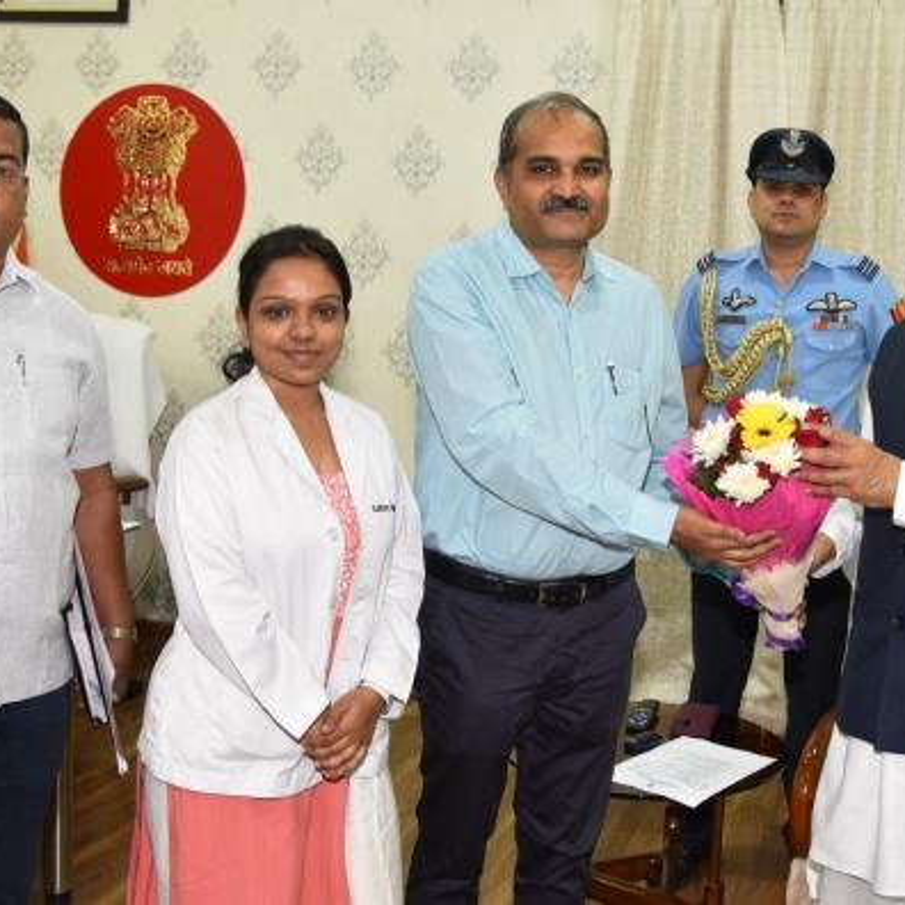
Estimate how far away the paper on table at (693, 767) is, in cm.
309.2
